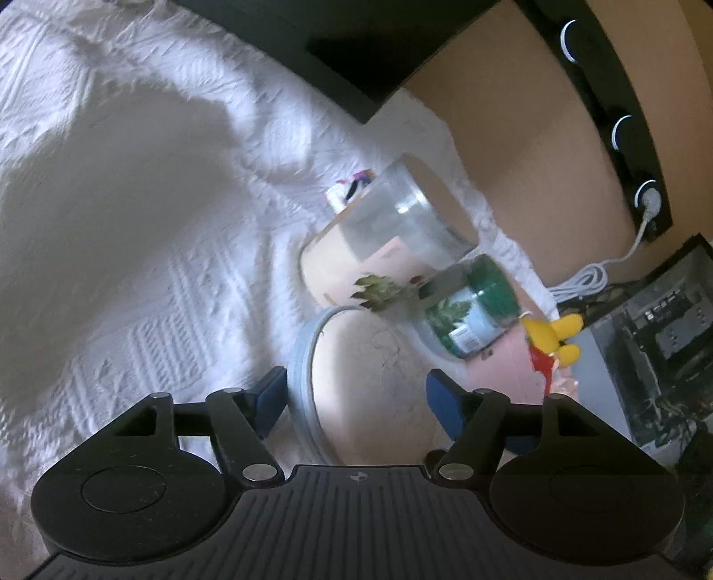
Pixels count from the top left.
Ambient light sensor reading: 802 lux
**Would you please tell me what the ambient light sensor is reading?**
The ambient light sensor is reading 802 lux.

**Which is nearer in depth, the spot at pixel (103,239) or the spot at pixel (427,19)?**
The spot at pixel (103,239), I think.

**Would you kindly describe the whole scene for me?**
A black gripper reaches in from the bottom of the view, over a surface covered with a wrinkled white cloth. Near its fingers are a cylindrical container, a small jar with a green lid and something yellow. A black power strip with a white plug and cable is at the upper right, along with dark equipment at the right edge.

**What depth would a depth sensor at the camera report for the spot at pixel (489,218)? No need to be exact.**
That's 44 cm.

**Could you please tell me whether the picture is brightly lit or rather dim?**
Rather dim, especially near the bottom.

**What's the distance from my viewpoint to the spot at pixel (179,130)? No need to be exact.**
18 cm or so.

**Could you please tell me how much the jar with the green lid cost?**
I can't tell from the photo.

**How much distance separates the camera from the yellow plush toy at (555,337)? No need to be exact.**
Around 38 cm.

